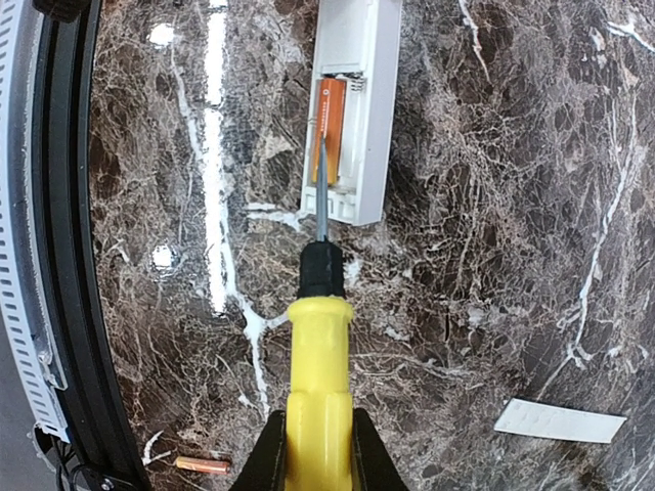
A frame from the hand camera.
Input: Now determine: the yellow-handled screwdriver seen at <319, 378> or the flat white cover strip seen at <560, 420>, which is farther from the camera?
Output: the flat white cover strip
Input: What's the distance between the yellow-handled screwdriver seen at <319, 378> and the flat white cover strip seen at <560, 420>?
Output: about 24.8 centimetres
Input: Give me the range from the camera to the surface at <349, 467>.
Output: about 6.3 centimetres
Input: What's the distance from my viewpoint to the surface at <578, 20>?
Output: about 14.9 centimetres
